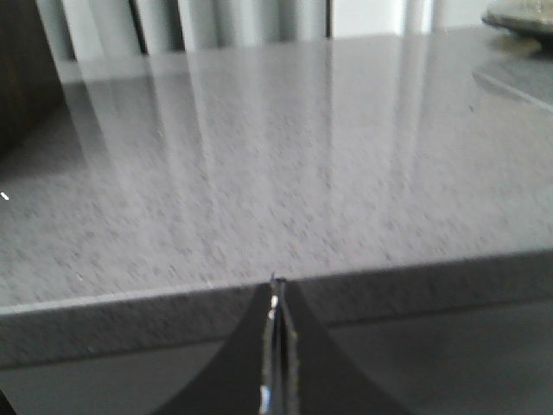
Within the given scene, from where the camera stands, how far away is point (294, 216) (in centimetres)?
27.4

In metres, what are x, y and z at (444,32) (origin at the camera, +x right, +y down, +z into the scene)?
(0.294, -0.296, 0.761)

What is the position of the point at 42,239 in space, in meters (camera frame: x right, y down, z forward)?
(-0.150, 0.026, 0.270)

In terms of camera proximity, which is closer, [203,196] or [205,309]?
[205,309]

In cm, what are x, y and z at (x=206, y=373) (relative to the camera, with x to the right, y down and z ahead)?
(-1.3, 3.0, 7.3)

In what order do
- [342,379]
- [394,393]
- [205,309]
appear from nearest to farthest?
[342,379], [205,309], [394,393]

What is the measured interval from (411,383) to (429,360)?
0.066 feet

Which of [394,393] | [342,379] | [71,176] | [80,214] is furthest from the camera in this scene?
[71,176]

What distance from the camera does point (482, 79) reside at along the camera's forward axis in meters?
0.502

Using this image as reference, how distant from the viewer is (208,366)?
0.249 feet

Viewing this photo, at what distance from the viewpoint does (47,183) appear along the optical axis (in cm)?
33.7

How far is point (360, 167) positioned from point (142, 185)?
0.169m

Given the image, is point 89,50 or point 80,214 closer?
point 80,214

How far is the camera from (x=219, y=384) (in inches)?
2.74

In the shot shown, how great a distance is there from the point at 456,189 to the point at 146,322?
0.701ft

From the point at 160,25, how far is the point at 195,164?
522 mm

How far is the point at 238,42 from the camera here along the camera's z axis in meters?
0.803

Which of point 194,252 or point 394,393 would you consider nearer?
point 194,252

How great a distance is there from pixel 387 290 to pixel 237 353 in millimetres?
169

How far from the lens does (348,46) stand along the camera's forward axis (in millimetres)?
722

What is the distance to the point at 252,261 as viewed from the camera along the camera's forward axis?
0.780 ft

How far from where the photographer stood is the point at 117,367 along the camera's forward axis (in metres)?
0.239

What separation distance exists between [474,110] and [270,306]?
389mm
